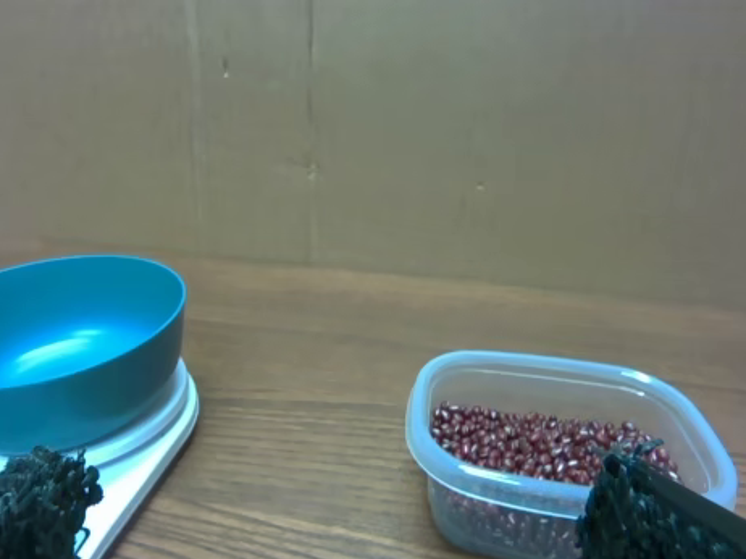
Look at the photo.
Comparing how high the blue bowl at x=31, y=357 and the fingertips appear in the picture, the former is higher.
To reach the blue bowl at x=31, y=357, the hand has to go left.
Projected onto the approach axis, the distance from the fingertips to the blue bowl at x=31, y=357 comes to 24.7 cm.
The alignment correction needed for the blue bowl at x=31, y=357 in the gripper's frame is 22.5 cm left and 13.0 cm down.
